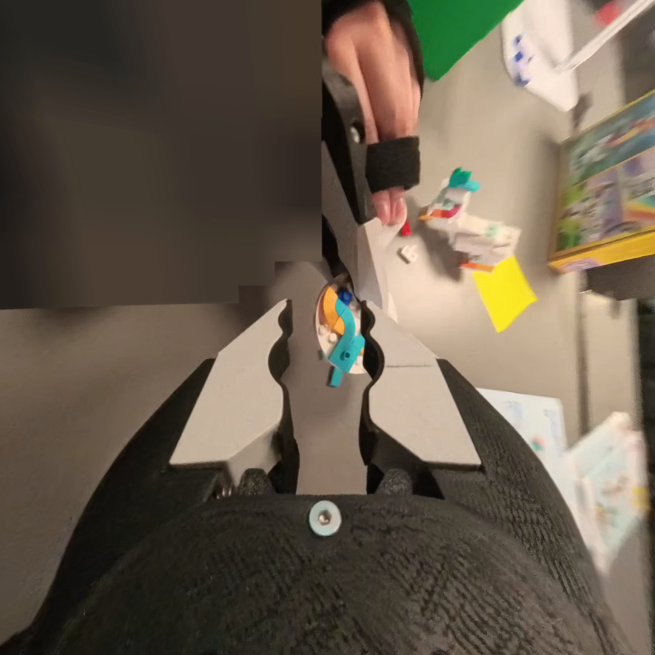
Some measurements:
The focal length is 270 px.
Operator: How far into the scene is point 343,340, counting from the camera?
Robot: ~161 mm
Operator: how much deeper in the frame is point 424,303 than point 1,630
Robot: ~138 mm
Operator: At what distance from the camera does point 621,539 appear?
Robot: ~388 mm
